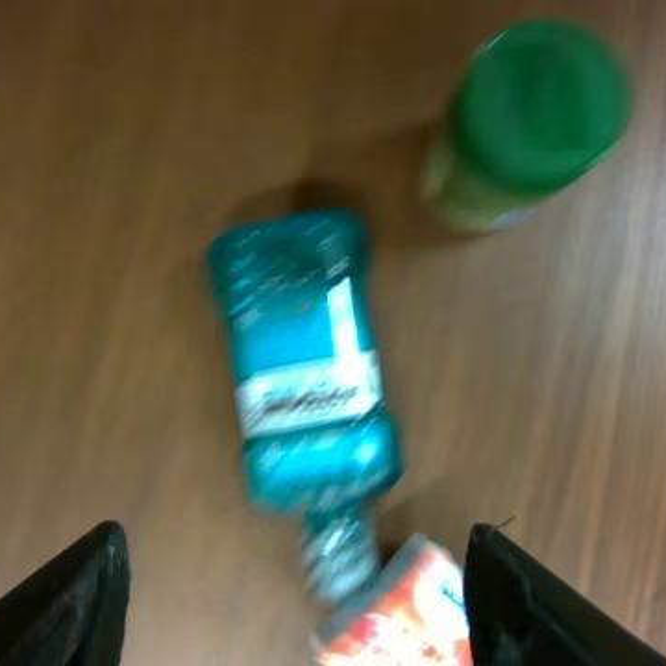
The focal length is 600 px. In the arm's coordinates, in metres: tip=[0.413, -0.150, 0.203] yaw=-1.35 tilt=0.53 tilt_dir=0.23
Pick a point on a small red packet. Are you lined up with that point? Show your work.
Small red packet: pixel (398, 626)
Where the gripper would land: (299, 449)
Offset right in the picture ≈ 0.043 m
Offset up in the picture ≈ -0.072 m
Picture right, in the arm's axes = (cos(yaw), sin(yaw)) = (cos(-1.35), sin(-1.35)) = (0.219, -0.976)
Picture up, in the arm's axes = (-sin(yaw), cos(yaw)) = (0.976, 0.219)
Move = offset right × picture right + offset up × picture up = 0.043 × (0.219, -0.976) + (-0.072) × (0.976, 0.219) = (-0.061, -0.058) m
Target = tip + move = (0.413, -0.150) + (-0.061, -0.058) = (0.352, -0.208) m
Length of the move = √((-0.061)² + (-0.058)²) = 0.084 m
Lined up (within 0.02 m)? 0.084 ≥ 0.02, so no
